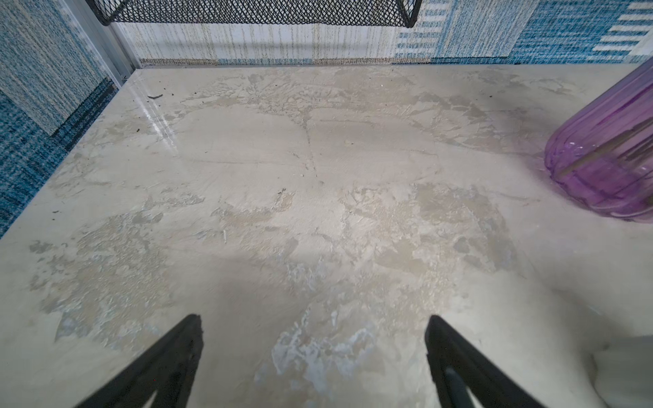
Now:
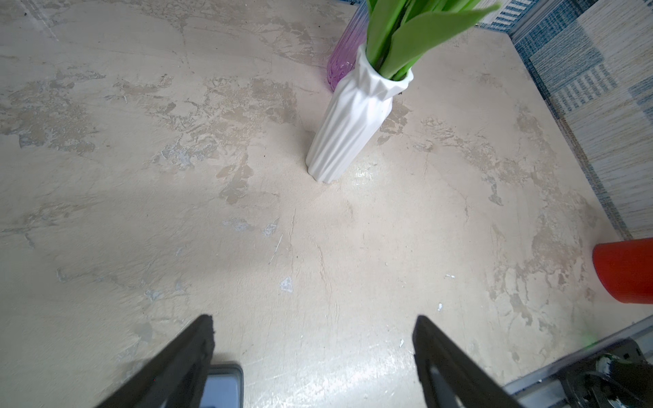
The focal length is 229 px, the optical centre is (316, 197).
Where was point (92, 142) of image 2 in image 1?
[160, 327]
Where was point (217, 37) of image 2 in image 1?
[351, 129]
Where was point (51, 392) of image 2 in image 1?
out of view
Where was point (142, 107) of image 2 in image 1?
[247, 250]
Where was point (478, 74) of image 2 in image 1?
out of view
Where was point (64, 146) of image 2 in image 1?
[115, 338]
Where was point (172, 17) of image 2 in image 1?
[295, 111]
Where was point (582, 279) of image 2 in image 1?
out of view
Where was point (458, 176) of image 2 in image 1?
out of view
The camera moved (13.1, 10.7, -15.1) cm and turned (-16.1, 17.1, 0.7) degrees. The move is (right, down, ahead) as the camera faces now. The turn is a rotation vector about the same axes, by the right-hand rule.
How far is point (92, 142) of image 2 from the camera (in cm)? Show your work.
Same point in image 1: (160, 327)
Lens distortion: small, but non-square pixels can throw off triangulation
Estimated depth ≈ 28.3 cm
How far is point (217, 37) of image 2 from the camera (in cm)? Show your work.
Same point in image 1: (351, 129)
Lens distortion: small, but non-square pixels can throw off triangulation
Estimated depth ≈ 38.8 cm
